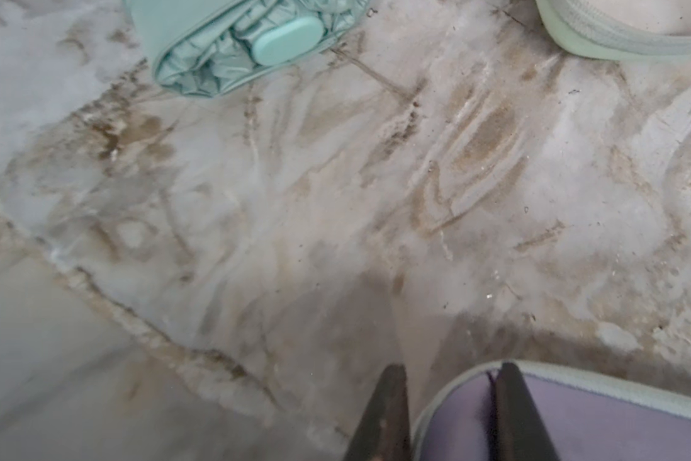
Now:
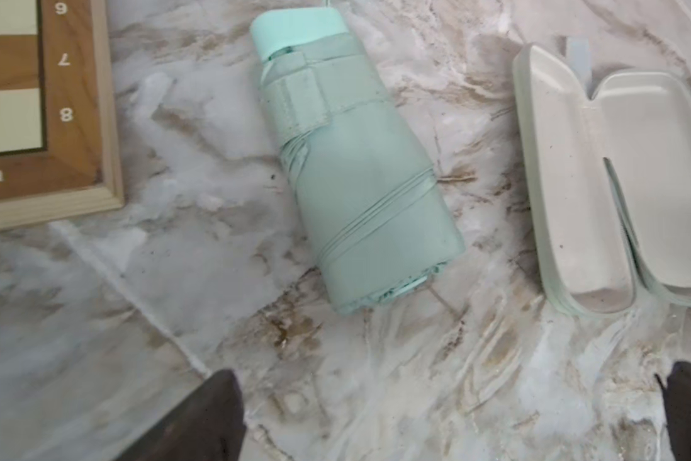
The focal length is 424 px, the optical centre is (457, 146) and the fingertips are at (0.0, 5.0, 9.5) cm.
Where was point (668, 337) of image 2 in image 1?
out of view
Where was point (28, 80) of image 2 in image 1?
out of view
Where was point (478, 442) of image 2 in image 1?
[454, 273]
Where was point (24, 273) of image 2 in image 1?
out of view
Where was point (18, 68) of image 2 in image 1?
out of view
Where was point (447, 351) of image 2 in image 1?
[391, 147]
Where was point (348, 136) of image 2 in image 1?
out of view
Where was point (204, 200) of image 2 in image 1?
out of view
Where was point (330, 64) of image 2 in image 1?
out of view
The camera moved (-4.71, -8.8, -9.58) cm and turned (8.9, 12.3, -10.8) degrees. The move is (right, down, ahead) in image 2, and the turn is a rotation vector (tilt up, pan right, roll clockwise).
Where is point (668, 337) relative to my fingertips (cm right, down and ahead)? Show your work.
In image 1: out of view, so can't triangulate
Depth: about 28.9 cm
Right of the camera: about 14.5 cm
Down from the camera: about 12.1 cm
Offset = (right, down, depth) - fingertips = (14.5, 12.1, 28.9) - (0.0, 5.0, 9.5) = (14.5, 7.1, 19.4) cm
Between the fingers? no
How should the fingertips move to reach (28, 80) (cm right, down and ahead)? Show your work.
In image 1: out of view, so can't triangulate
Depth: about 17.3 cm
Right of the camera = (x - centre x) * depth / focal length = (28 - 457) * 17.3 / 424 = -17.5 cm
Down from the camera = (y - centre y) * depth / focal length = (80 - 146) * 17.3 / 424 = -2.7 cm
Offset = (right, down, depth) - fingertips = (-17.5, -2.7, 17.3) - (0.0, 5.0, 9.5) = (-17.5, -7.7, 7.8) cm
Between the fingers? no
